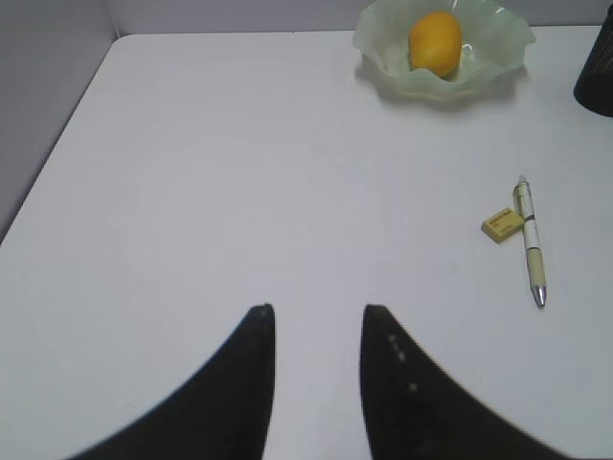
- the eraser lateral displacement from the fingertips: Right 6.7 in.
- gripper advance needed to reach the eraser: 11.6 in.
